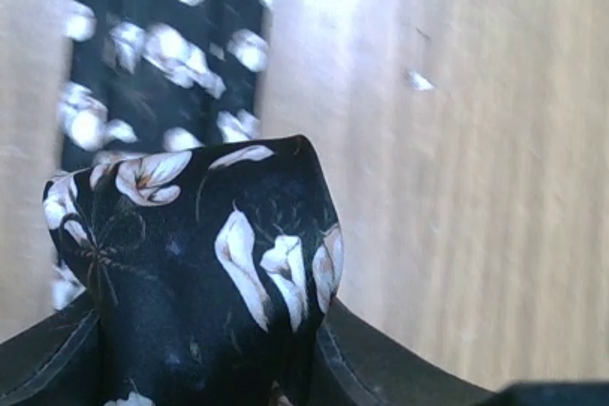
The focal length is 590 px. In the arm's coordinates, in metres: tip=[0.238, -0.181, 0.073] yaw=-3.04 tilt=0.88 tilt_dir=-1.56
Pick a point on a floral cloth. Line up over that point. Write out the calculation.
Floral cloth: pixel (207, 252)
Going straight down, the gripper lands at: (213, 280)
Error right in the image ≈ -0.005 m
Error up in the image ≈ 0.012 m
Image right, in the arm's axes = (cos(yaw), sin(yaw)) = (cos(-3.04), sin(-3.04)) = (-0.995, -0.101)
Image up, in the arm's axes = (-sin(yaw), cos(yaw)) = (0.101, -0.995)
Move = error right · image right + error up · image up = -0.005 · (-0.995, -0.101) + 0.012 · (0.101, -0.995) = (0.006, -0.011) m
Goal = tip + move = (0.238, -0.181) + (0.006, -0.011) = (0.244, -0.192) m
Length of the move = √(0.006² + (-0.011)²) = 0.013 m
Lined up to begin with (within 0.02 m)? 0.013 < 0.02, so yes
